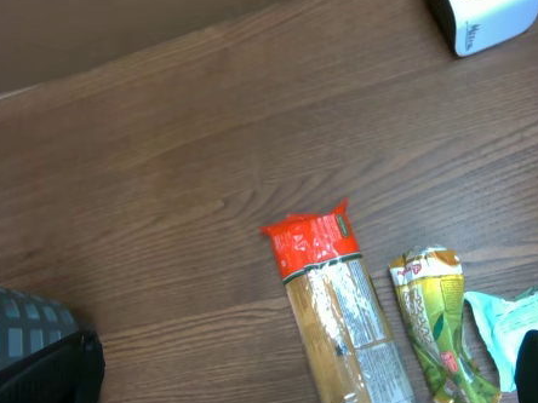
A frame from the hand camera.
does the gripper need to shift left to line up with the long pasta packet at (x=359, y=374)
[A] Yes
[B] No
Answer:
[B]
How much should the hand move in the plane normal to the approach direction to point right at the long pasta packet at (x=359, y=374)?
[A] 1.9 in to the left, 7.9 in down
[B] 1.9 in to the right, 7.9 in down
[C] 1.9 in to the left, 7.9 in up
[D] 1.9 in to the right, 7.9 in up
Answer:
[B]
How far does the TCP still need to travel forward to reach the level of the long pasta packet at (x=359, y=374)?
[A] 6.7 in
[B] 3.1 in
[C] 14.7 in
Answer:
[A]
